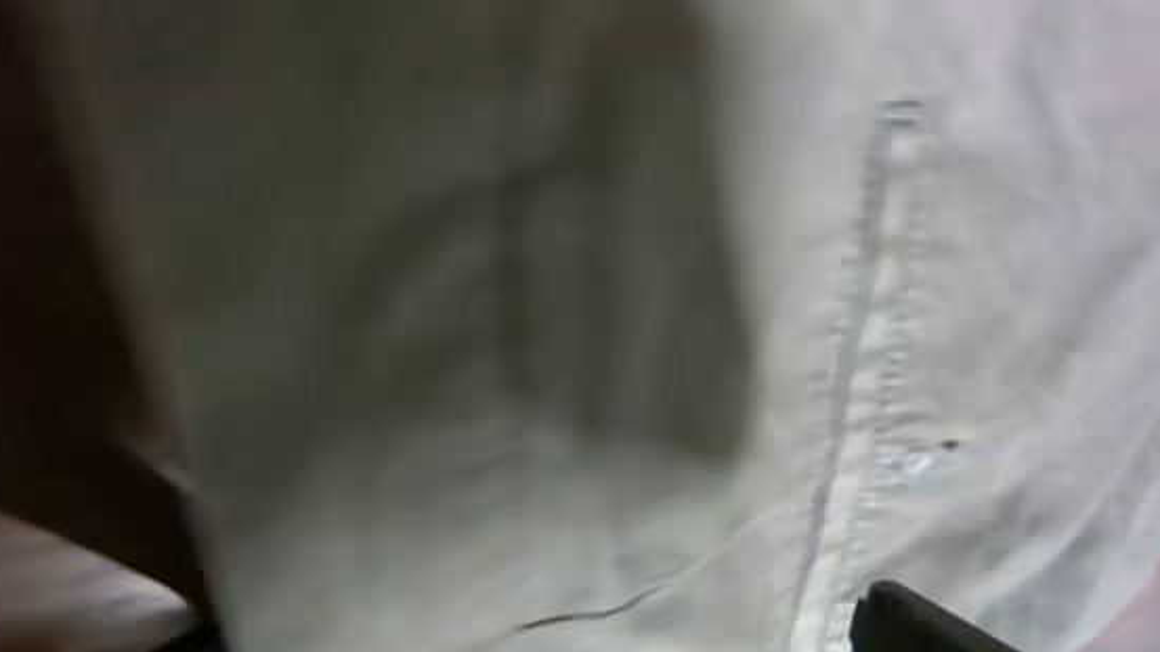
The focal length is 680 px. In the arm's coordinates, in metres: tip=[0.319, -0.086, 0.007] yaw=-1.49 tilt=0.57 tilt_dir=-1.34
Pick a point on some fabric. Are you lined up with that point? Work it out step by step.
Fabric: at (691, 313)
Spot straight below the gripper: (528, 571)
Offset right in the image ≈ 0.028 m
Offset up in the image ≈ 0.037 m
Image right, in the arm's axes = (cos(yaw), sin(yaw)) = (cos(-1.49), sin(-1.49)) = (0.081, -0.997)
Image up, in the arm's axes = (-sin(yaw), cos(yaw)) = (0.997, 0.081)
Move = offset right · image right + offset up · image up = 0.028 · (0.081, -0.997) + 0.037 · (0.997, 0.081) = (0.039, -0.025) m
New position = tip + move = (0.319, -0.086) + (0.039, -0.025) = (0.358, -0.111) m
Distance to move = √(0.039² + (-0.025)²) = 0.046 m
Lined up (within 0.02 m)? 0.046 ≥ 0.02, so no
